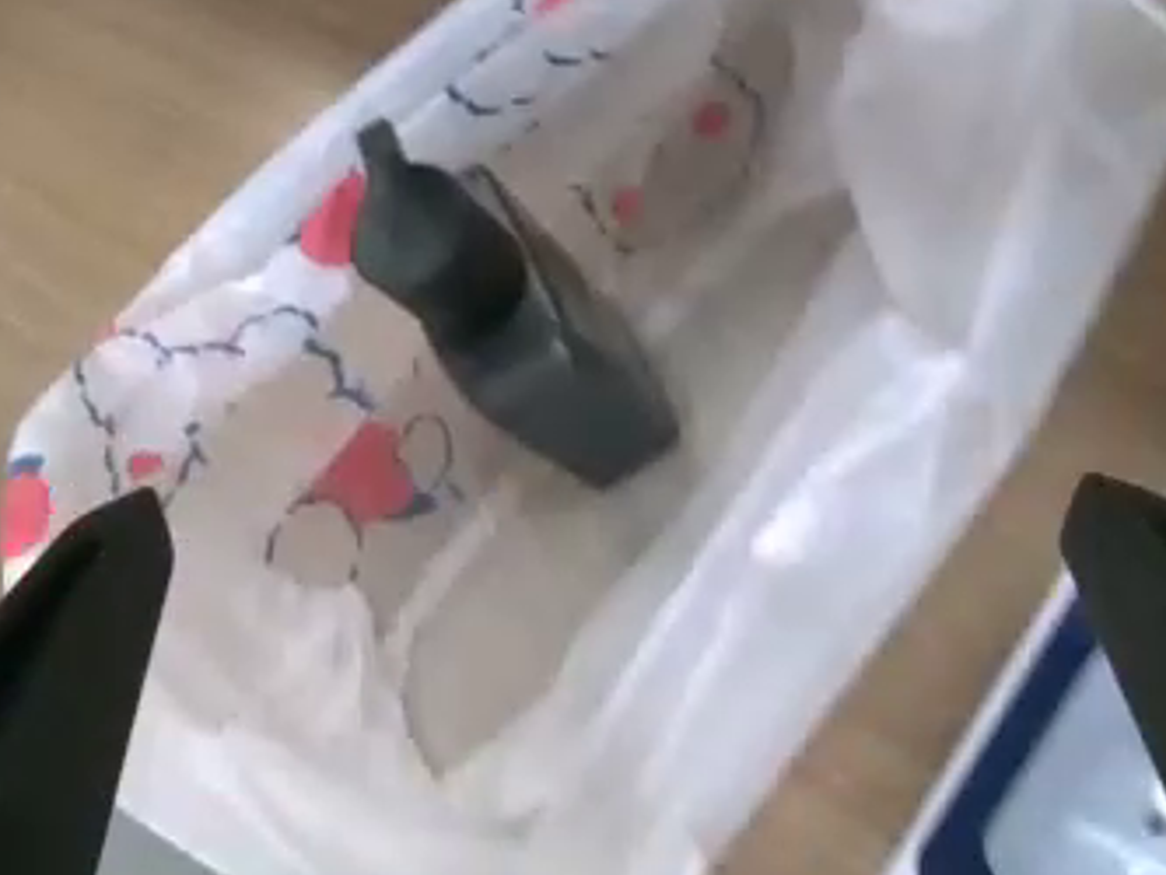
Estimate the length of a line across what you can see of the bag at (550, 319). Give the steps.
Real span: about 19.4 cm
Edges: (303, 138), (916, 587)
Apparent span = sqrt((916 - 303)^2 + (587 - 138)^2) = 760 px
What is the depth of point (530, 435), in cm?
32.4
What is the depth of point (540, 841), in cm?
31.1
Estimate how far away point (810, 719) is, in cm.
28.4
